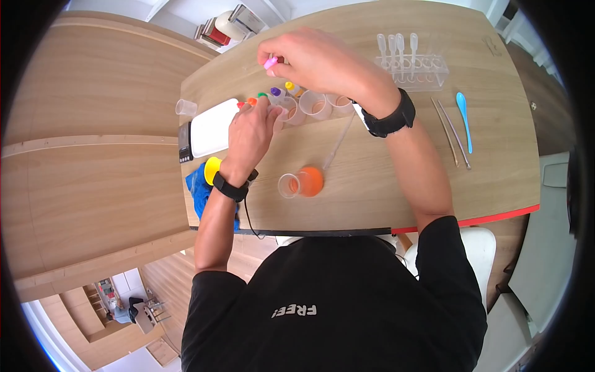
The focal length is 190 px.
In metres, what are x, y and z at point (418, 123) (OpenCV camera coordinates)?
(0.152, -0.079, 0.179)

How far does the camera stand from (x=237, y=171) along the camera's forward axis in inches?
11.82

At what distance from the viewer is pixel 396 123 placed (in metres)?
0.168

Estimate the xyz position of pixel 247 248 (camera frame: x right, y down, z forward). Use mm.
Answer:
(-345, 465, 1455)

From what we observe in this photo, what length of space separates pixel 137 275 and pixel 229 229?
3.711 m

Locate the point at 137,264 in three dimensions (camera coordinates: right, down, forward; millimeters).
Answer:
(-682, 329, 596)

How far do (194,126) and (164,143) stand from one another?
33.5cm

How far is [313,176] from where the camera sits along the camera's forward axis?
0.387 metres

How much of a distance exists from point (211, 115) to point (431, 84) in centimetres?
56.8

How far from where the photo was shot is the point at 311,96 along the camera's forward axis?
0.388 meters

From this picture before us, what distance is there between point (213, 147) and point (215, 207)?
25.2cm

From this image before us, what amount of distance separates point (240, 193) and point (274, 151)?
0.161m

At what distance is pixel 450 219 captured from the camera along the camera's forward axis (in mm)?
222

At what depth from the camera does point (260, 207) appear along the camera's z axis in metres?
0.476

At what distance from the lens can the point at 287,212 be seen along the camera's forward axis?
1.491 ft

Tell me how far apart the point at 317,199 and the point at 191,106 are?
1.704ft

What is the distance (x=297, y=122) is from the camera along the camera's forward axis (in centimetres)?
41.0

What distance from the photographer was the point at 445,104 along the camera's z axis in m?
0.261
